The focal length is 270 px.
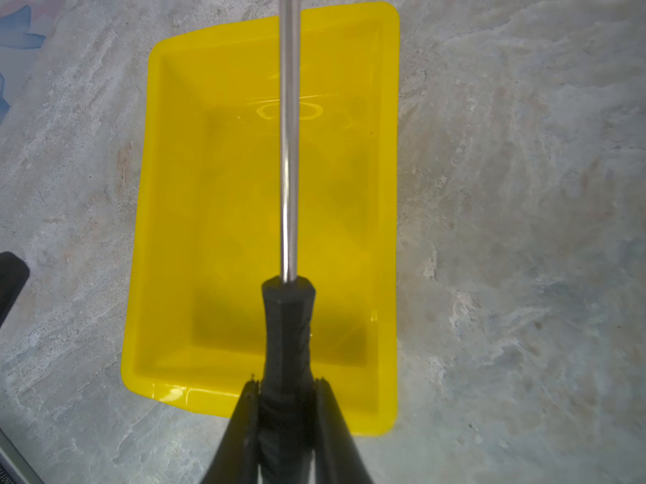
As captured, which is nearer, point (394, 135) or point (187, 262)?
point (394, 135)

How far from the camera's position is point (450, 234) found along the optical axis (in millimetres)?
231

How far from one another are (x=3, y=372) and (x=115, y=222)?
0.709ft

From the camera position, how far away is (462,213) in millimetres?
232

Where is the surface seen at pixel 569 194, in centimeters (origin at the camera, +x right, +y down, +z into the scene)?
(17.8, -3.3, 22.6)

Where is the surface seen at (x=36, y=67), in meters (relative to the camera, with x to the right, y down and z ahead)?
(-0.366, -0.210, 0.299)

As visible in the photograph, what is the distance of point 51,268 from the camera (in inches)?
10.66

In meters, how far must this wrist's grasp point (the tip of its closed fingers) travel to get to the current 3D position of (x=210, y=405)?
0.103

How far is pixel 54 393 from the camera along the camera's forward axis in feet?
0.842

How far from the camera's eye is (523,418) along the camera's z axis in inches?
8.51

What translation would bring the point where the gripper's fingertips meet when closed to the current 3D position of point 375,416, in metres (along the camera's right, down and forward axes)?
(0.042, 0.040, 0.061)

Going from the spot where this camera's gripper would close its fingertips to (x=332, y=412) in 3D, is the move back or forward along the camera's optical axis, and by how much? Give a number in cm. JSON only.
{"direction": "back", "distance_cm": 2.4}

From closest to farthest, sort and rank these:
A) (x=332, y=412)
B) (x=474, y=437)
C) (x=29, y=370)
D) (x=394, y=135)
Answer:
(x=332, y=412), (x=394, y=135), (x=474, y=437), (x=29, y=370)

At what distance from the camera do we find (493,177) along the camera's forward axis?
0.232 m

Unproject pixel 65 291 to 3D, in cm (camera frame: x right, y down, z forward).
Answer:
(-28.6, 5.2, 26.6)

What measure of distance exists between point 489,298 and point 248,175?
221mm

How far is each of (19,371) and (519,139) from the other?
0.537 meters

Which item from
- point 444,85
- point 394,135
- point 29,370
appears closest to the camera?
point 394,135

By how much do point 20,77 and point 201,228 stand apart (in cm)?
39.4

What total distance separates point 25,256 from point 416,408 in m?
0.437

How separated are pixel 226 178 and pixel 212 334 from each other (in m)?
0.138

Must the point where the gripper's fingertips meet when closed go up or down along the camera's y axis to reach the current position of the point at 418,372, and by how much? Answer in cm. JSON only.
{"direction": "down", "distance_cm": 4.5}

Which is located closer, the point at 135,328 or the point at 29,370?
the point at 135,328

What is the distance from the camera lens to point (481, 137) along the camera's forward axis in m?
0.236

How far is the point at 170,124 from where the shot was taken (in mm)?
200

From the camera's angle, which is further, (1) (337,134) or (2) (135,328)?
(1) (337,134)

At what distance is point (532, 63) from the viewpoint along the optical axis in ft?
0.778
